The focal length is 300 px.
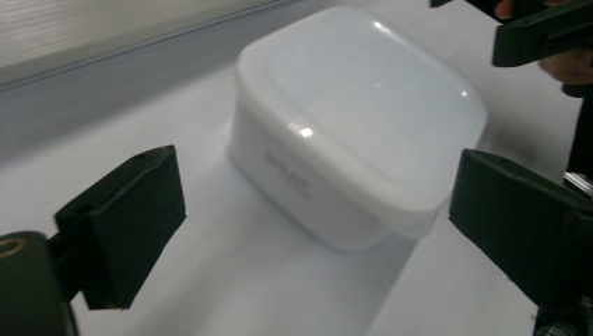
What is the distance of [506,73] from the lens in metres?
0.36

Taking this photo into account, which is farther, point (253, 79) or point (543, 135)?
point (543, 135)

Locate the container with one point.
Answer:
[357,119]

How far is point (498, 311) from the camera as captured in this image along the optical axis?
176 millimetres

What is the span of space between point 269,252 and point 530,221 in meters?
0.12

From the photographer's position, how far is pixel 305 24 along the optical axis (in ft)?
0.53

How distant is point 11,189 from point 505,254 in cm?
19.3

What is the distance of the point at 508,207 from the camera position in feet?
0.25

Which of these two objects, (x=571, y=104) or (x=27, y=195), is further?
(x=571, y=104)

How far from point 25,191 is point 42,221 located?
18mm

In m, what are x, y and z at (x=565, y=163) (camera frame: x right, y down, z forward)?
(0.259, -0.005, 0.290)

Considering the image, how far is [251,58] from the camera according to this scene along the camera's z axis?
13.9 cm

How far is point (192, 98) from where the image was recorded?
19.7cm

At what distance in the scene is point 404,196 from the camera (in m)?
0.12

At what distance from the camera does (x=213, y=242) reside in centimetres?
15.1

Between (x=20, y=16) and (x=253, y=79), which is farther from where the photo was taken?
(x=20, y=16)

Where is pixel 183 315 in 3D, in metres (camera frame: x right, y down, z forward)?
(-0.049, 0.063, 0.130)

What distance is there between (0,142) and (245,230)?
0.13 metres
